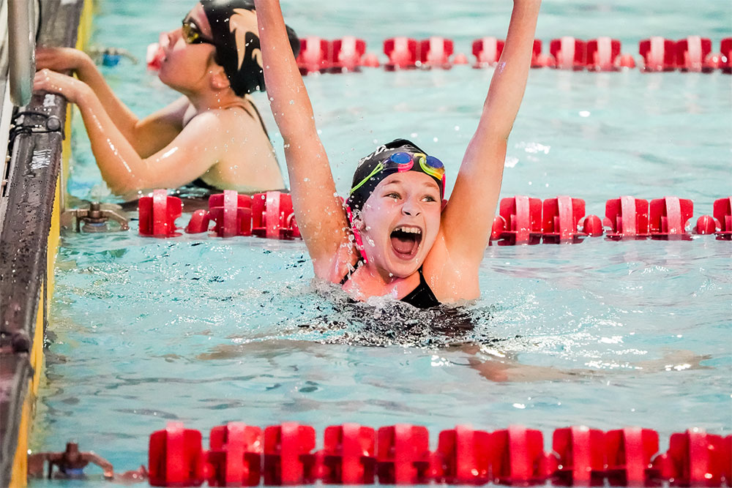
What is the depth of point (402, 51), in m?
14.945
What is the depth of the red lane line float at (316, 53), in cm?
1461.7
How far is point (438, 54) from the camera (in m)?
14.977
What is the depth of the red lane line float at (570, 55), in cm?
1484.4
